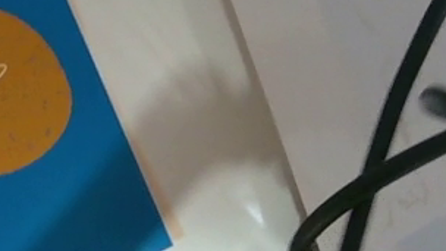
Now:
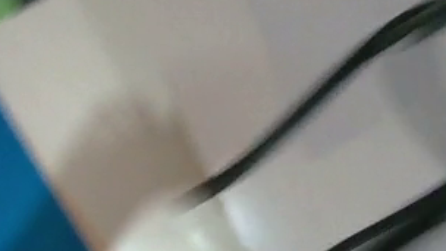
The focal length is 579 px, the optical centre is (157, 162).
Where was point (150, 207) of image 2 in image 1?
[214, 173]
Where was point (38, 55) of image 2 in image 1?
[129, 18]
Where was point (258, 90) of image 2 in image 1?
[368, 17]
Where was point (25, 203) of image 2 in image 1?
[101, 156]
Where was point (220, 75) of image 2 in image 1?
[324, 15]
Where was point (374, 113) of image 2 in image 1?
out of view
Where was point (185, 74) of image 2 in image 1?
[279, 27]
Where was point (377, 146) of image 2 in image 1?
out of view
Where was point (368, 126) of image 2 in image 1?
out of view
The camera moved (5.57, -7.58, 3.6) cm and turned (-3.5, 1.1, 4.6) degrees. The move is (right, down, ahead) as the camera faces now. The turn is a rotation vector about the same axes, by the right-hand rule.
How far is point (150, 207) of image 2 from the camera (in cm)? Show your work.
Match in image 1: (214, 173)
Lens distortion: small
Corrected for the turn = (214, 173) rotated by (3.5, -1.1, -4.6) degrees = (202, 134)
Disparity in y = 134 - 207 = -73 px
Pixels from centre = 134 - 162 = -28 px
Depth = (focal length × move down - pixels from centre × move ahead) / disparity = (579 × (-7.58) - (-28) × 3.6) / (-73) = (-4388.82 - (-100.8)) / (-73) = -4288.02 / (-73) = 58.7 cm
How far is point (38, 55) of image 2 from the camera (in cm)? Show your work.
Match in image 1: (129, 18)
Lens distortion: small
Corrected for the turn = (129, 18) rotated by (3.5, -1.1, -4.6) degrees = (104, -17)
Disparity in y = -17 - 55 = -72 px
Pixels from centre = -17 - 162 = -179 px
Depth = (focal length × move down - pixels from centre × move ahead) / disparity = (579 × (-7.58) - (-179) × 3.6) / (-72) = (-4388.82 - (-644.4)) / (-72) = -3744.42 / (-72) = 52.0 cm
